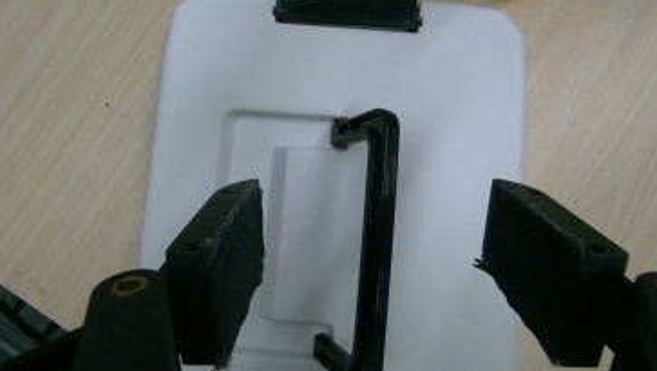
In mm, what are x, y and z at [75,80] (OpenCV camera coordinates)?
(-140, -58, 220)

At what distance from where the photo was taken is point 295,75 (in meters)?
0.187

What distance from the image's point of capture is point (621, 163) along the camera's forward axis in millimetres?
204

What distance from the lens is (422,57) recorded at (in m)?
0.186

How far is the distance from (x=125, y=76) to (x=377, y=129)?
15.3 cm

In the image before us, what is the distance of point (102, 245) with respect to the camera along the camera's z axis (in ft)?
0.701

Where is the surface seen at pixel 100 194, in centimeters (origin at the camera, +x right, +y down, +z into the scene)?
(-12.3, 0.5, 21.5)

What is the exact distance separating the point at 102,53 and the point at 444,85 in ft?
0.610

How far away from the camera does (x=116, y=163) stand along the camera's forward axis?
21.6 cm

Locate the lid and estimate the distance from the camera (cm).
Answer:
[464,111], 18.4 cm

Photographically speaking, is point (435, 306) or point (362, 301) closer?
point (362, 301)

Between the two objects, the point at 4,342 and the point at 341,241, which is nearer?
the point at 341,241

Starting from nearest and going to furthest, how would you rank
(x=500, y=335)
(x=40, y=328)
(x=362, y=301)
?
(x=362, y=301) → (x=500, y=335) → (x=40, y=328)

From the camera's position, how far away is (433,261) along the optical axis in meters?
0.180

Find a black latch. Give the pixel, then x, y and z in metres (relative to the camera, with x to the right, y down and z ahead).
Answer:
(350, 4), at (0.011, -0.086, 0.185)

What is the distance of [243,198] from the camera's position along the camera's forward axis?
9.3cm

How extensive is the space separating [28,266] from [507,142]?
0.256 m

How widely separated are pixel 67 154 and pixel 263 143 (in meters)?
0.115

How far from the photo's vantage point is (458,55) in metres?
0.186
